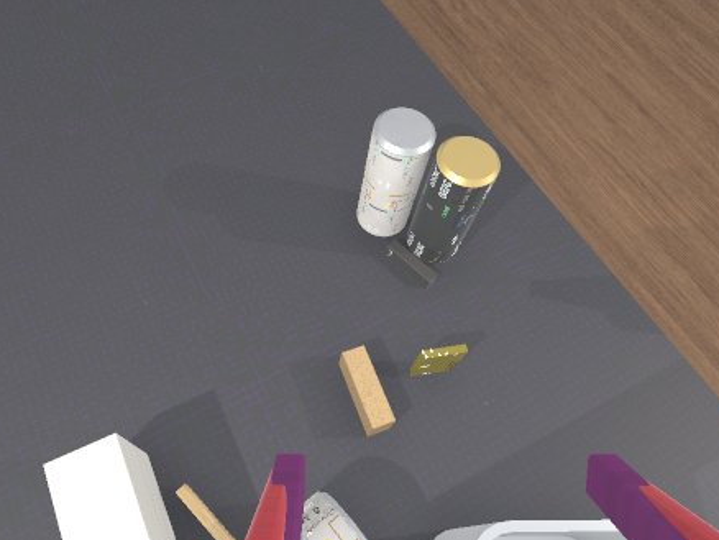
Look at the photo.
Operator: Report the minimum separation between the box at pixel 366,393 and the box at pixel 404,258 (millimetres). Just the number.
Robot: 100
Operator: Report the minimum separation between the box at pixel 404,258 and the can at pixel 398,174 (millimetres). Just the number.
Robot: 10
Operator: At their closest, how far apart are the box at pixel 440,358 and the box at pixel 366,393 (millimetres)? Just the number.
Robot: 38
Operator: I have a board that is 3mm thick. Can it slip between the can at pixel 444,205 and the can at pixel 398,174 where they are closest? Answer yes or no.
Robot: yes
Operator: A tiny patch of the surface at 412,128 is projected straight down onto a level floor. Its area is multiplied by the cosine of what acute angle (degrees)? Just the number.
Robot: 0
